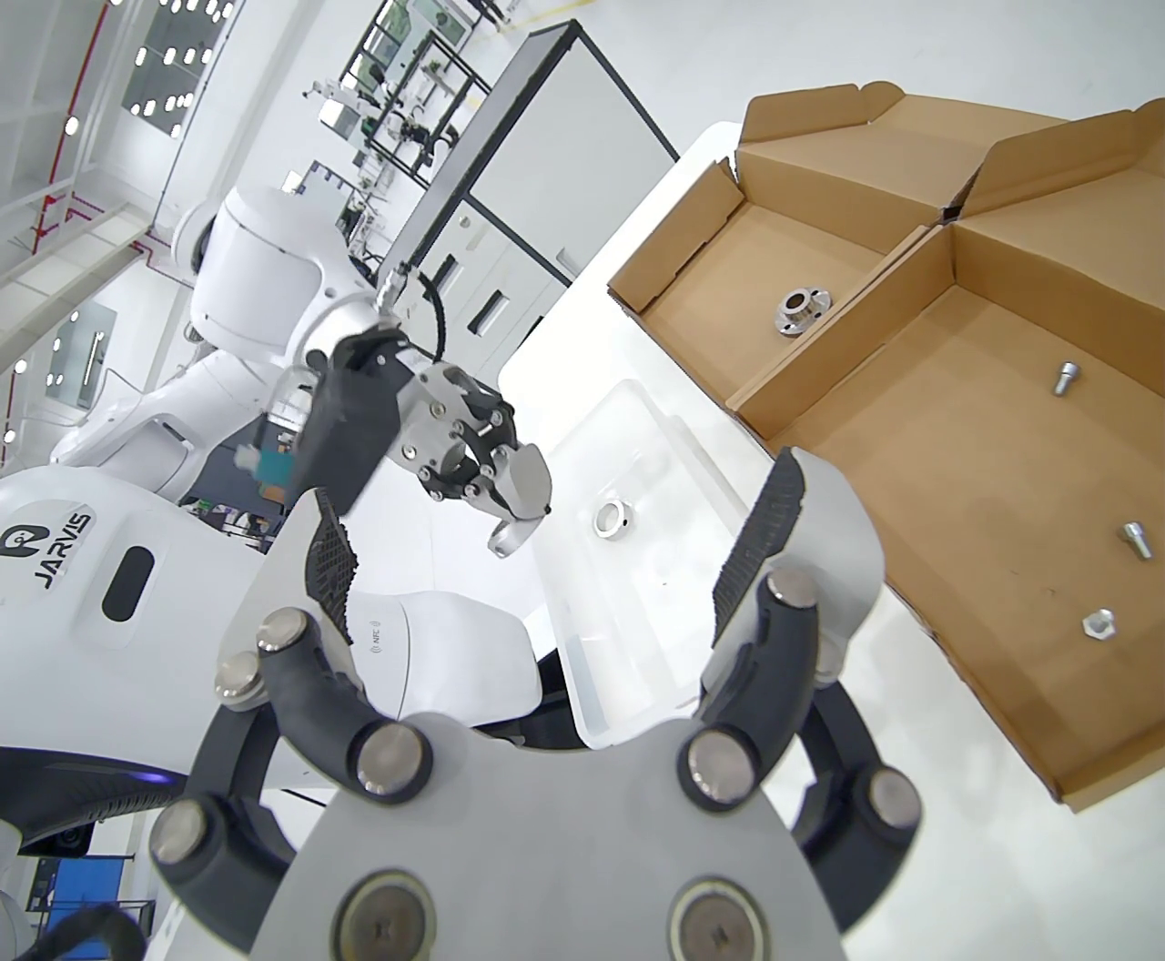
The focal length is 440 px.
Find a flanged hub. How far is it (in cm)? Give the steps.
Location: (801, 309)
Endpoints: (777, 330), (821, 289)
Apparent span = √((821 − 777)² + (330 − 289)²) = 60 px
Actual span ≈ 5.9 cm
Distance from the camera = focal length × actual span / apparent span = 440 × 5.9 / 60 = 43.3 cm
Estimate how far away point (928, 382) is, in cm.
33.3
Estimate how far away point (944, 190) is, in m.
0.322
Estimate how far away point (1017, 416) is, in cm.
28.1
